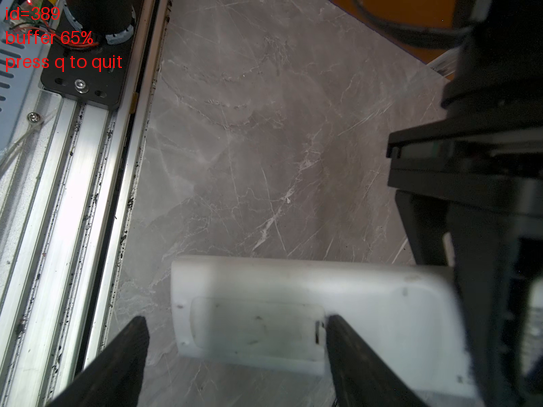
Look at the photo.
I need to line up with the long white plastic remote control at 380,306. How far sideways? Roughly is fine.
6 cm right
